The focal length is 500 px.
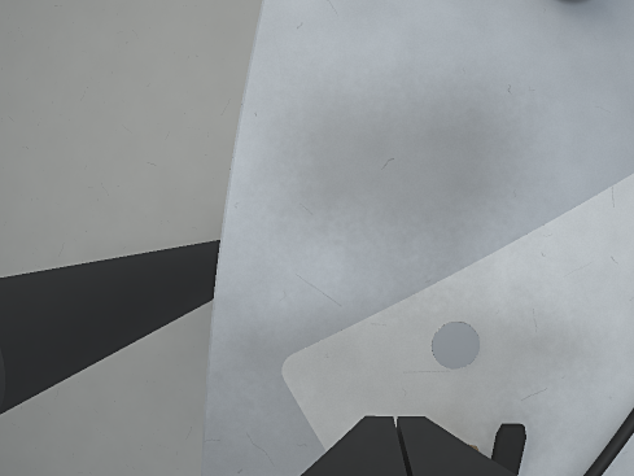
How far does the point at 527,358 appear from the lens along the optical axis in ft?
0.788

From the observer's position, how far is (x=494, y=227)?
239 millimetres

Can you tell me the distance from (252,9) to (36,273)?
0.740 m

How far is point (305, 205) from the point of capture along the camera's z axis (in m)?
0.249

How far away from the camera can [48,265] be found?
99.0cm

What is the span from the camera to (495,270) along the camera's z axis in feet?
0.788

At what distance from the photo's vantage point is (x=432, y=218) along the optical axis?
0.243 metres

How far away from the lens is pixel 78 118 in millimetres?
966

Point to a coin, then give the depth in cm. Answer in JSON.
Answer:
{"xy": [455, 345], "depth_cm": 24.2}

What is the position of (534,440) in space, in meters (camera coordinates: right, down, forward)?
(0.117, 0.113, 0.242)

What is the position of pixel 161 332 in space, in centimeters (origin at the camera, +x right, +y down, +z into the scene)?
(-31.4, 19.0, 96.6)

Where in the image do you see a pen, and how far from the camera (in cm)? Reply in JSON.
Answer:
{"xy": [611, 449], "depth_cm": 22.9}

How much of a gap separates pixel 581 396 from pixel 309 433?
150mm

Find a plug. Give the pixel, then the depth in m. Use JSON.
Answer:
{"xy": [510, 446], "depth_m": 0.235}

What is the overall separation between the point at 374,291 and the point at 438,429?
5.77 inches

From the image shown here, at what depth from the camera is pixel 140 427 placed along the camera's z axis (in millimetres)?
984
